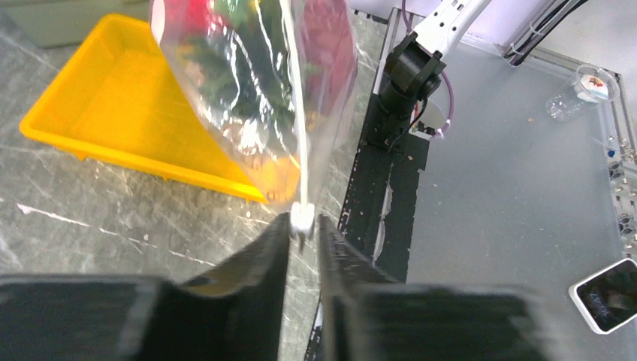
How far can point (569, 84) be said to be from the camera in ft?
2.368

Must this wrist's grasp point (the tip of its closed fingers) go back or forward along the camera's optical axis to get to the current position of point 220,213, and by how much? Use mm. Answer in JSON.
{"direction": "forward", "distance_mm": 329}

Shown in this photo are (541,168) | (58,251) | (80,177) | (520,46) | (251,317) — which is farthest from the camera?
(520,46)

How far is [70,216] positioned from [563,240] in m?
0.779

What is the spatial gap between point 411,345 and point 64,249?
0.526 m

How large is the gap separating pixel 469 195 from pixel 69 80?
659 millimetres

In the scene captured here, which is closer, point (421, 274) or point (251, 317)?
point (251, 317)

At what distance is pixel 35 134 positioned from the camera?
41.9 centimetres

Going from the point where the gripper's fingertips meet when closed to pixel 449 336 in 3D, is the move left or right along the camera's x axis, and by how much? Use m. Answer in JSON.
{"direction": "right", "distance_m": 0.019}

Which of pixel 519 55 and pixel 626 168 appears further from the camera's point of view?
pixel 519 55

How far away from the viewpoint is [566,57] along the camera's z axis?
0.786 metres

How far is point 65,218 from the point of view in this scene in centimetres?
43.9

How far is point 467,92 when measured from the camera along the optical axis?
67.2 centimetres

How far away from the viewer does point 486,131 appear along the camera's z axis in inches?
24.98

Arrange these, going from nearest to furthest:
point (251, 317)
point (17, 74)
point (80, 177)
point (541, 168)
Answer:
point (251, 317) < point (80, 177) < point (17, 74) < point (541, 168)

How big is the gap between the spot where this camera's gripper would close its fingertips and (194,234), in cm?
35.8

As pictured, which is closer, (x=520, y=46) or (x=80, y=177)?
(x=80, y=177)

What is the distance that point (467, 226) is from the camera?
537 mm

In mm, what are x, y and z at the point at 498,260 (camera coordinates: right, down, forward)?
(292, 126, 520)

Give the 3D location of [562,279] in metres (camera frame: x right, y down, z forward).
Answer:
(0.402, 0.159, 0.526)

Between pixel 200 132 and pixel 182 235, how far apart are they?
170 millimetres

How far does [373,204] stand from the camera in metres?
0.524

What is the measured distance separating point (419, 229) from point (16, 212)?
576 mm

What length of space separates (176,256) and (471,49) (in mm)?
738

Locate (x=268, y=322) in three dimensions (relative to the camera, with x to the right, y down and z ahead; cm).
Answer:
(-1.2, 3.5, 8.1)

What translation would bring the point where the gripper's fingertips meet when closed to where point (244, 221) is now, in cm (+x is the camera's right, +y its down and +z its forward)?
(-10.2, 4.0, 33.0)

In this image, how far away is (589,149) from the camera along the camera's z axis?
0.667 m
